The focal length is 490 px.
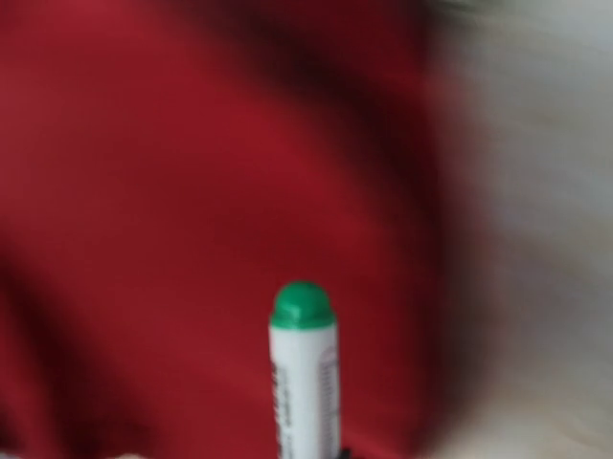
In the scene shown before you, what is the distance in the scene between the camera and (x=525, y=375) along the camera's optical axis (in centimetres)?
21.3

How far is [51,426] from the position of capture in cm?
21.7

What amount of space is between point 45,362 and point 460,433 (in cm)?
20.1

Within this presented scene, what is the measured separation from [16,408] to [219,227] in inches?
5.42

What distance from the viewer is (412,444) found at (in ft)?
0.71

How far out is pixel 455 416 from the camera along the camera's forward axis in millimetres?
221

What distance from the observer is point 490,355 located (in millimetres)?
225

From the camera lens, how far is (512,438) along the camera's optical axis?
0.20 meters

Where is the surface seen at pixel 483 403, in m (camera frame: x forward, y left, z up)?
(0.217, -0.086, -0.083)

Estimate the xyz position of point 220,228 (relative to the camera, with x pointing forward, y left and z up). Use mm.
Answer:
(203, 34, 1)

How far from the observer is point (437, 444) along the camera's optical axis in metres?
0.22

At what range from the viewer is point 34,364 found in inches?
8.23

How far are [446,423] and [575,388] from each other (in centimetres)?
6.3

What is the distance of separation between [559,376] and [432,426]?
0.213ft

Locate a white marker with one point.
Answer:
[304, 382]
